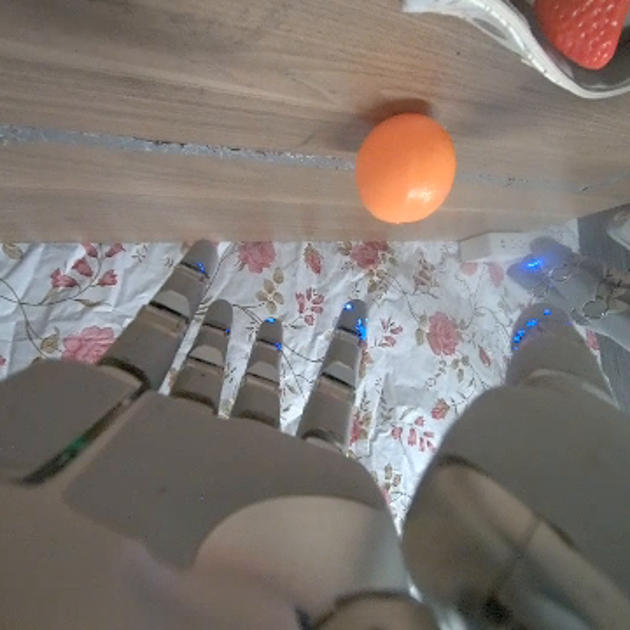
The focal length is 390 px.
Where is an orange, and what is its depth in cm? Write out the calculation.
Position in the image: (406, 151)
Edges: (356, 168), (455, 168)
Span in the image = 455 − 356 = 99 px
Physical span ≈ 7.2 cm
Distance from the camera = focal length × physical span ÷ span in the image = 390 × 7.2 ÷ 99 = 28.4 cm
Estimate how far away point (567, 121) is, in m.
0.345
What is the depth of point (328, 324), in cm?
62.8
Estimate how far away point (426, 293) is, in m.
0.727
